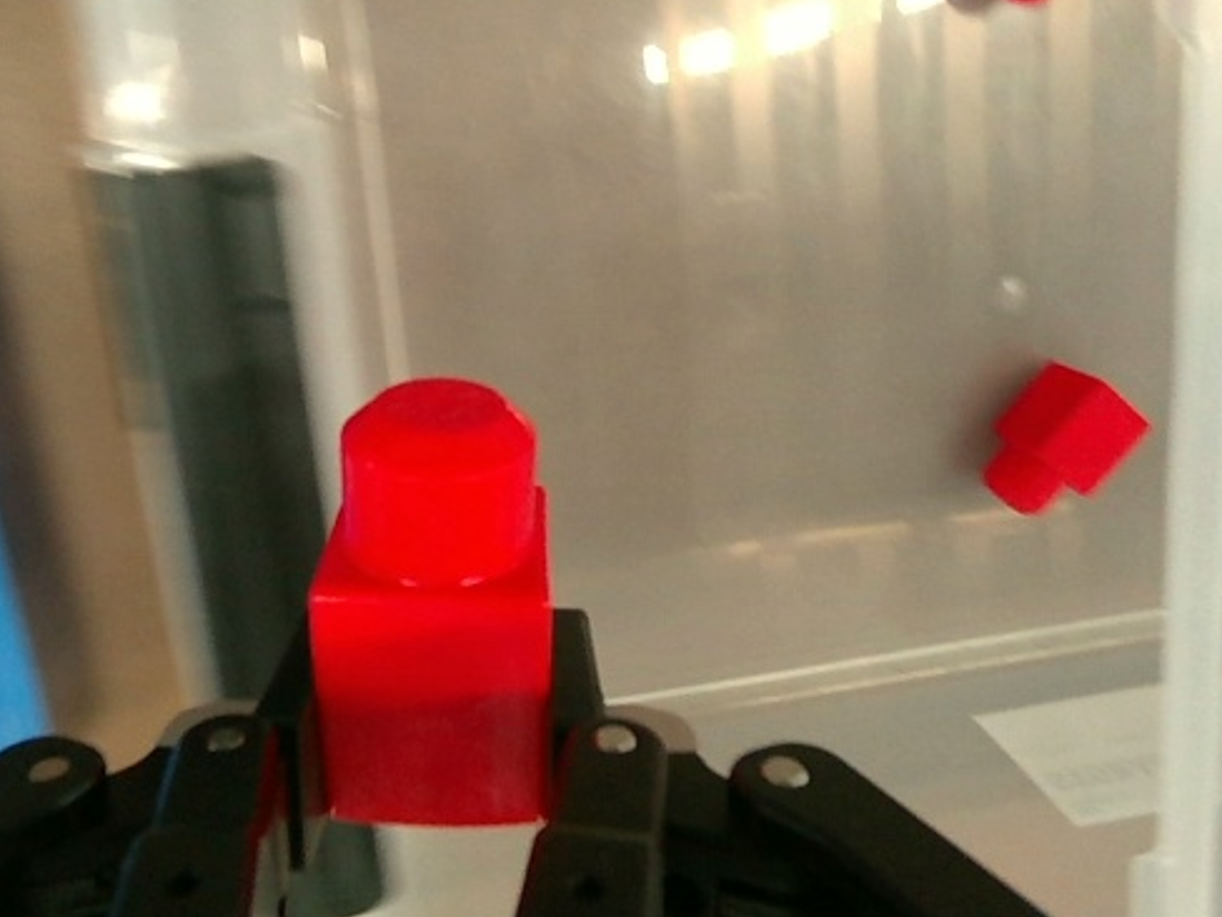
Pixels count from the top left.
Query: How long is the red block, as best you can tell (cm)?
Result: 6.1 cm
Query: Please check if the red block's width goes beyond 7 cm. Write 1 for yes and 0 for no.
Result: 0
Query: Estimate how far from the lens the red block is. Measure in cm.
Result: 12.3 cm
